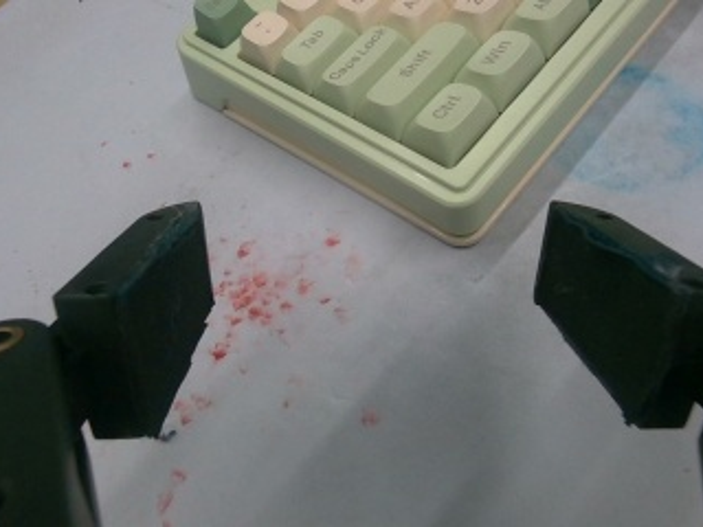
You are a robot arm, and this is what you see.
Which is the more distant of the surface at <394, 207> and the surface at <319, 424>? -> The surface at <394, 207>
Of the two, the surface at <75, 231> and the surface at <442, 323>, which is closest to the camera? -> The surface at <442, 323>
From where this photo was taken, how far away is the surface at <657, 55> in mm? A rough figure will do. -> 154 millimetres
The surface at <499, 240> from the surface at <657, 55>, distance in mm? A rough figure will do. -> 84 millimetres
